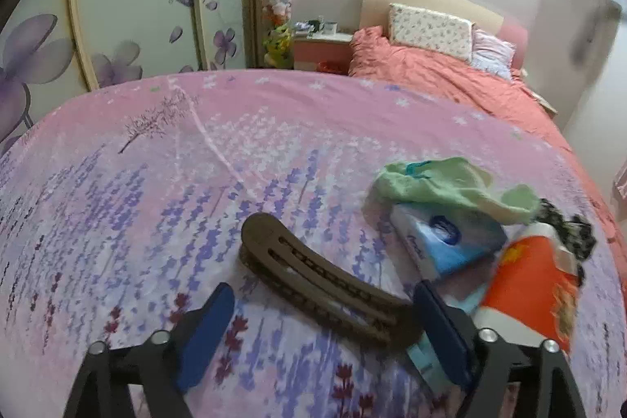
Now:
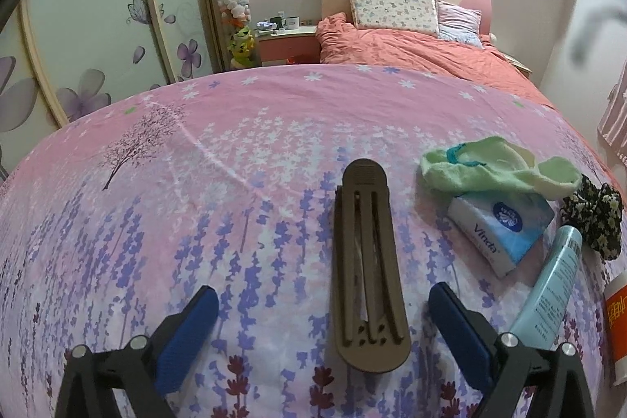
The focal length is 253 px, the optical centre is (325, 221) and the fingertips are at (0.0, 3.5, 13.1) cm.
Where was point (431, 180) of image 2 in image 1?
[379, 187]
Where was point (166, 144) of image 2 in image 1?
[177, 125]
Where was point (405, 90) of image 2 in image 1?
[396, 108]
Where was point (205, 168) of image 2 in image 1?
[202, 150]
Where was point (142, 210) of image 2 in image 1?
[145, 175]
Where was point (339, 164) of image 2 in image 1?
[308, 163]
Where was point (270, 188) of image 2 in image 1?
[246, 173]
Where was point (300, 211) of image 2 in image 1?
[263, 195]
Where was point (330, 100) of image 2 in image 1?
[323, 107]
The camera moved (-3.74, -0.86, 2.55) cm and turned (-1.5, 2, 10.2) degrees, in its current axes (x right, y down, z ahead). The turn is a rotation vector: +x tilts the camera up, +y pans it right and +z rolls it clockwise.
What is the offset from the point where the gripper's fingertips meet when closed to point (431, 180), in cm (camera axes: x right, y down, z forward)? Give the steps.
In image 1: (379, 187)
Lens distortion: too large to triangulate
Depth by eye ≈ 13.8 cm
Right of the camera ≈ 6.2 cm
Down from the camera ≈ -2.4 cm
Offset = (right, down, depth) - fingertips = (6.2, -2.4, 13.8) - (0.0, 3.5, 13.1) = (6.2, -5.9, 0.7) cm
If I closed now, would that point be between the fingertips? no
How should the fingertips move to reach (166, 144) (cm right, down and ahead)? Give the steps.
In image 1: (177, 125)
Lens distortion: too large to triangulate
Depth by eye ≈ 18.6 cm
Right of the camera ≈ -14.2 cm
Down from the camera ≈ -6.9 cm
Offset = (right, down, depth) - fingertips = (-14.2, -6.9, 18.6) - (0.0, 3.5, 13.1) = (-14.2, -10.4, 5.5) cm
If I closed now, would that point be between the fingertips? no
